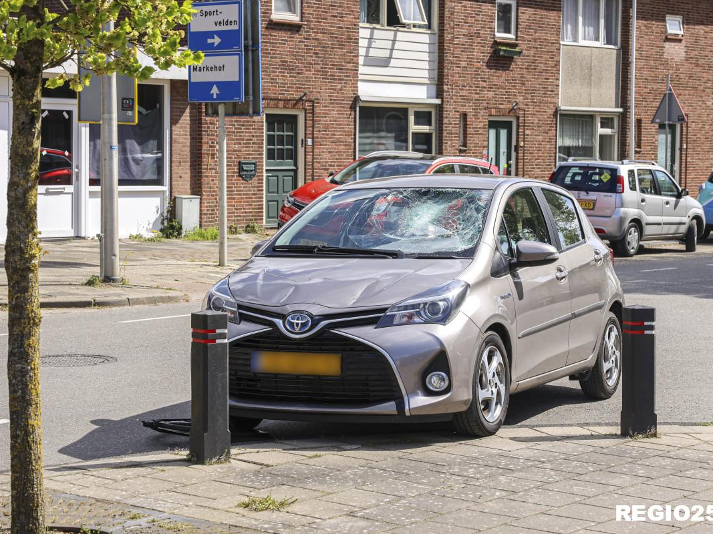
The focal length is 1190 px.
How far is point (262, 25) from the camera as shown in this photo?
935 inches

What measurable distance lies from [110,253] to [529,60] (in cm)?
1641

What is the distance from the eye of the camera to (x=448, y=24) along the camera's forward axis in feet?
89.4

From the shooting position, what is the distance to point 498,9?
28.5 metres

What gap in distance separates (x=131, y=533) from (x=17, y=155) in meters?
1.62

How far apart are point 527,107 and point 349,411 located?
2329 cm

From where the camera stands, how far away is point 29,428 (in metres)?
4.86

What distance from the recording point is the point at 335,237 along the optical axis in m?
7.96

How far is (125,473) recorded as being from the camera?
608cm

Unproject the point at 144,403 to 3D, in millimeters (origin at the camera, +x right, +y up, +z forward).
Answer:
(-1492, -963, 8425)

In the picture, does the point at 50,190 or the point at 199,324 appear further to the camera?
the point at 50,190

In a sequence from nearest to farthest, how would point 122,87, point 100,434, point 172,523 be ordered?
1. point 172,523
2. point 100,434
3. point 122,87

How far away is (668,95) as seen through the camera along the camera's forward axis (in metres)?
26.9

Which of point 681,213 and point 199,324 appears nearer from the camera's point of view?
point 199,324

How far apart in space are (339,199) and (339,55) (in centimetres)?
1732

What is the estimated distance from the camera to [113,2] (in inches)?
191

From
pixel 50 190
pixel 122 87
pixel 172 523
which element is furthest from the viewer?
pixel 50 190

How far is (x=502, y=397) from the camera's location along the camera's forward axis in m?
7.35

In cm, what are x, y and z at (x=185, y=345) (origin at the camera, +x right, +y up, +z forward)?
(-157, -72, 1100)

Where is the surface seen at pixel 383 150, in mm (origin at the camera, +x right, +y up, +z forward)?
(601, 2556, 26151)

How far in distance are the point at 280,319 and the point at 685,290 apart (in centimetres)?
1037

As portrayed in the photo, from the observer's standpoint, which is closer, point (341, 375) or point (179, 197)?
point (341, 375)

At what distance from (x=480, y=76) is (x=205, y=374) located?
22.6 m
